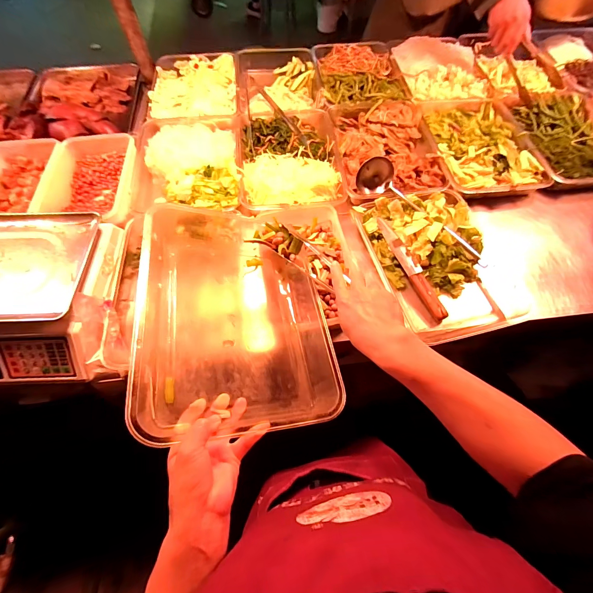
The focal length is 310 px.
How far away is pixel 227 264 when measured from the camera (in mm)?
681

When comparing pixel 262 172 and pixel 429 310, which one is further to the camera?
pixel 262 172

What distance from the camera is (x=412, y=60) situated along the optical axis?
92.6 cm

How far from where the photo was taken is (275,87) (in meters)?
0.907

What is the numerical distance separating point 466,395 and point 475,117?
832 millimetres

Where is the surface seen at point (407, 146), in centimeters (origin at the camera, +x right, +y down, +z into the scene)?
(29.8, -40.4, 82.7)

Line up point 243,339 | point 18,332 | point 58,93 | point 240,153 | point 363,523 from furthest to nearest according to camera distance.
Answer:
point 58,93
point 240,153
point 243,339
point 18,332
point 363,523

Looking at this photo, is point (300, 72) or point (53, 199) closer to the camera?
point (53, 199)

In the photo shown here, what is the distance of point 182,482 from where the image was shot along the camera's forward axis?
0.291m

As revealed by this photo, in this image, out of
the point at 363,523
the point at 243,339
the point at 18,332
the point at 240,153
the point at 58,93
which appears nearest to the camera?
the point at 363,523

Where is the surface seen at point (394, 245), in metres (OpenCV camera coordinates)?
(0.217, -0.112, 0.678)

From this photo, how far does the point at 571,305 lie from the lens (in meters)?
0.629

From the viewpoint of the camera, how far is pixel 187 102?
2.885ft

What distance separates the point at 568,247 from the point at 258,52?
1024mm

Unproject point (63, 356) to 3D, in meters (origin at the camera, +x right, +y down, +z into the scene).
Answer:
(-0.410, 0.105, 0.541)

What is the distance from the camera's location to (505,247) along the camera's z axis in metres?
0.732

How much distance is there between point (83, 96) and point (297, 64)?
0.646 metres

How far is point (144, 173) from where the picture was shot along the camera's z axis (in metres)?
0.785

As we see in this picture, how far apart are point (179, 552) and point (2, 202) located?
90.8 centimetres

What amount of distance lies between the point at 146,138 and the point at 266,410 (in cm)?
77.1

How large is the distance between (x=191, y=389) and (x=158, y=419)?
0.050 meters

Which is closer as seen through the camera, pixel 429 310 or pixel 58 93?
pixel 429 310

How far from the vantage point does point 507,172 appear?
0.710m
